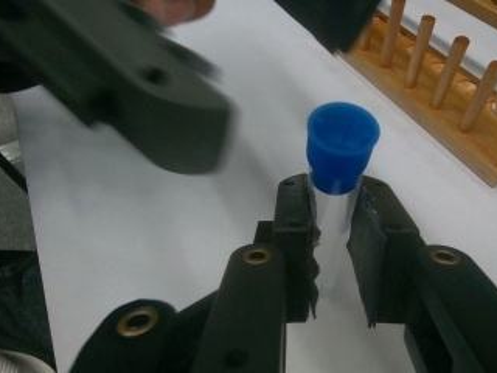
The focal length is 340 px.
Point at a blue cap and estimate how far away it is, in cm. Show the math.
Position in the image: (342, 126)
Endpoints: (308, 148), (371, 148)
Apparent size = 371 − 308 = 63 px
Real size ≈ 1.2 cm
Depth = focal length × real size / apparent size = 340 × 1.2 / 63 = 6.5 cm
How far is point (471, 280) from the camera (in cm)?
6.4
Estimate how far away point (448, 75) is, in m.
0.24
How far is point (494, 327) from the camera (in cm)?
5.1
